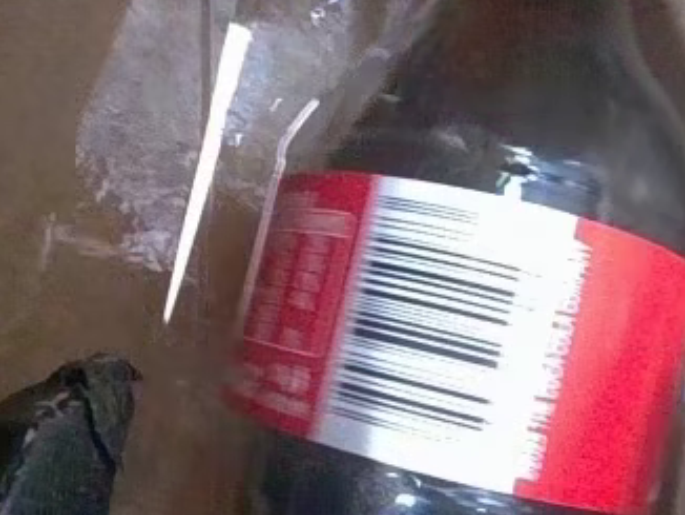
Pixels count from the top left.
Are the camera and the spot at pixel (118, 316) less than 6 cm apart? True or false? false
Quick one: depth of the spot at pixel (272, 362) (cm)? 9.7 cm from the camera.
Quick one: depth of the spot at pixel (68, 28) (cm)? 13.0 cm, roughly.
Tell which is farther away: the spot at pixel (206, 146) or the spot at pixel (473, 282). The spot at pixel (206, 146).
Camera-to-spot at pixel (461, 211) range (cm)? It's roughly 9.0 cm from the lens.
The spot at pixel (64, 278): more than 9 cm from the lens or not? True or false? true
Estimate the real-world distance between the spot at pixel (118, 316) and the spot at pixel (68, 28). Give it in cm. approx 4.5 cm
